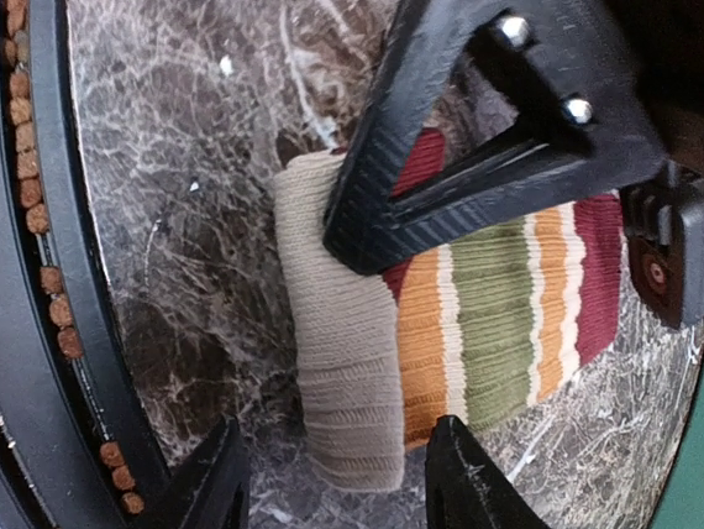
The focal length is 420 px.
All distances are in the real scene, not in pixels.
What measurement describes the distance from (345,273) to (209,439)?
51mm

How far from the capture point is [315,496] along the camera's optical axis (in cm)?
12.1

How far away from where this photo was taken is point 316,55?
111 millimetres

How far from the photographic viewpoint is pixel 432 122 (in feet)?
0.424

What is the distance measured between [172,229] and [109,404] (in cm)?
4.9

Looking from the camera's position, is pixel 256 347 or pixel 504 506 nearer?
pixel 504 506

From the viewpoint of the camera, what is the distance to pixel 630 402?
8.04 inches

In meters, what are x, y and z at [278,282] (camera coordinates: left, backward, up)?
(0.020, -0.112, -0.005)

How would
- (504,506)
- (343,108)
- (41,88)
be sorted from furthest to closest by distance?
(343,108), (41,88), (504,506)

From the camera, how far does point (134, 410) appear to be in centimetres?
9.6

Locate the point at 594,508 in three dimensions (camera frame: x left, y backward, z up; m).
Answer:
(-0.153, -0.204, -0.150)

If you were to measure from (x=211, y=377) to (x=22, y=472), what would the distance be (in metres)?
0.067

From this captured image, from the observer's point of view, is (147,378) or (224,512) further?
(147,378)

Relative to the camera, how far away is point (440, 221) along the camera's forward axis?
0.307 feet

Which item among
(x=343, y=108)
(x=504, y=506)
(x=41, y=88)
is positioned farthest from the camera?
(x=343, y=108)

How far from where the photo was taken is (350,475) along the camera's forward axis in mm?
96

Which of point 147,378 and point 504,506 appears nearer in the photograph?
point 504,506

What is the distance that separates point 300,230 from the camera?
0.336ft

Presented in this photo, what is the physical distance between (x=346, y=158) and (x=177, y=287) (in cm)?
5.2

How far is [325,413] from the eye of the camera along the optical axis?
98mm

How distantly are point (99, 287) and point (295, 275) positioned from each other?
0.050 meters

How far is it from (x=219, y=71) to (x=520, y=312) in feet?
0.404

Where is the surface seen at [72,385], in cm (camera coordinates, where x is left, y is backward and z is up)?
(7.4, -9.3, -3.2)
